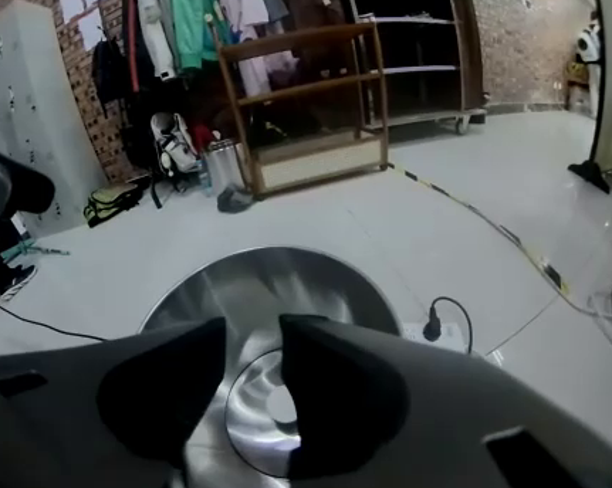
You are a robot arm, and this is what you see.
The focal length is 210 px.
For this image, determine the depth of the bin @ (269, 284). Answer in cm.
Roughly 26.4 cm
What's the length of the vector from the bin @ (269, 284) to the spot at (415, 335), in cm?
Roughly 31.5 cm
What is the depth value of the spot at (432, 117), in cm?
Roughly 112.1 cm
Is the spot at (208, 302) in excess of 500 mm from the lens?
No
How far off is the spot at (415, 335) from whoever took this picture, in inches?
Roughly 15.7 in
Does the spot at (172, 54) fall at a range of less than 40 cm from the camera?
No
